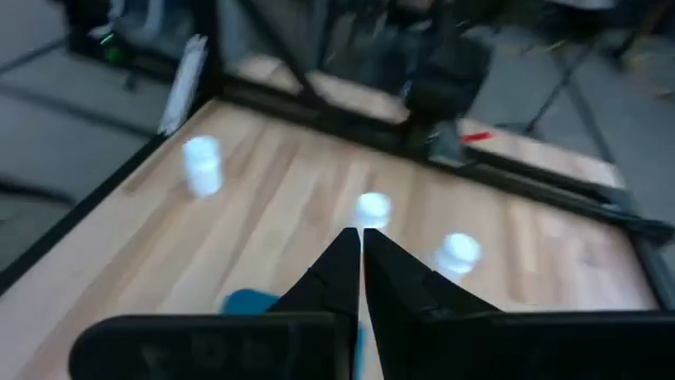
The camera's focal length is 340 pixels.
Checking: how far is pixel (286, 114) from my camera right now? Around 57.8 cm
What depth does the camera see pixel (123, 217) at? Around 40.4 cm
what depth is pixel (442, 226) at Around 48.2 cm
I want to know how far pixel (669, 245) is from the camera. Around 50.4 cm
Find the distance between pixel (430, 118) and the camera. Around 52.8 cm
